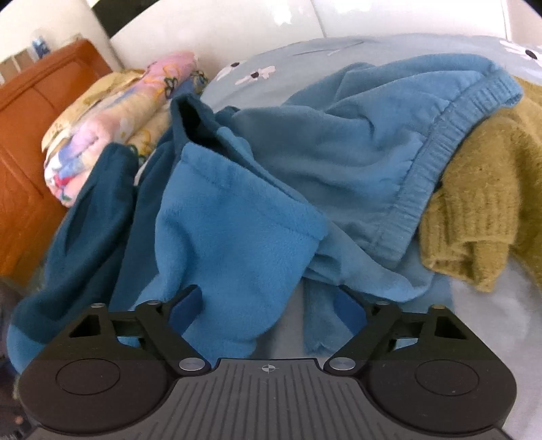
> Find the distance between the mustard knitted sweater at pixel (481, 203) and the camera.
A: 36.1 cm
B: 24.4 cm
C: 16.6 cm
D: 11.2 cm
D
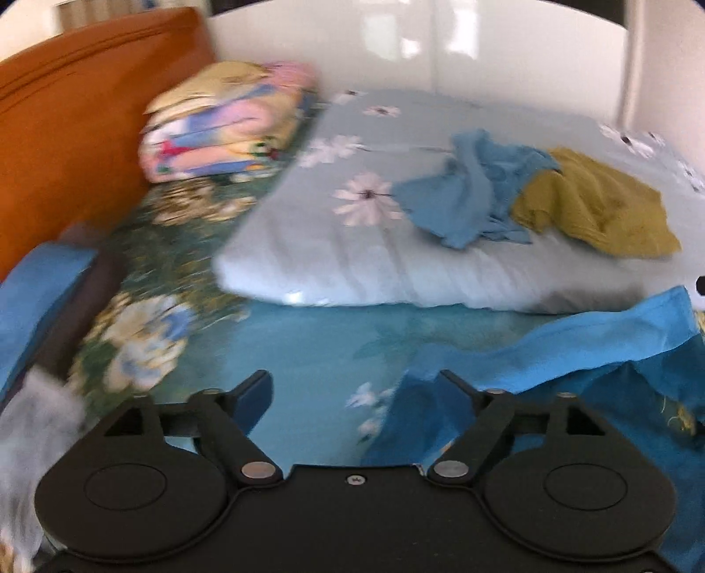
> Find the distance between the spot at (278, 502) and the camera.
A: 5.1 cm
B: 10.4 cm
A
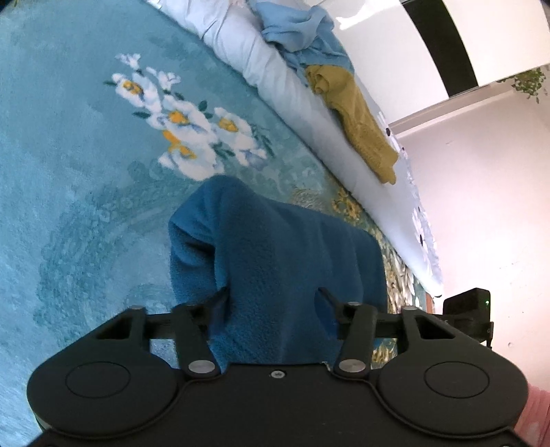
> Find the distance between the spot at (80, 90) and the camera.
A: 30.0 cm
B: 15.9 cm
B
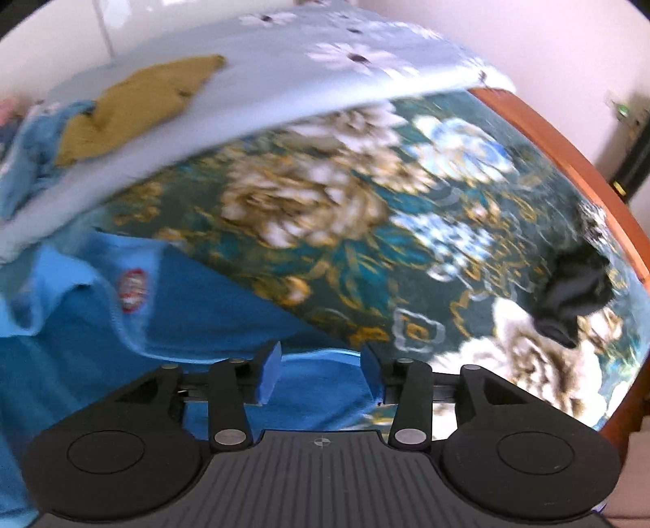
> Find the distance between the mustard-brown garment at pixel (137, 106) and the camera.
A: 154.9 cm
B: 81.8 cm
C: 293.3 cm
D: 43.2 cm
D
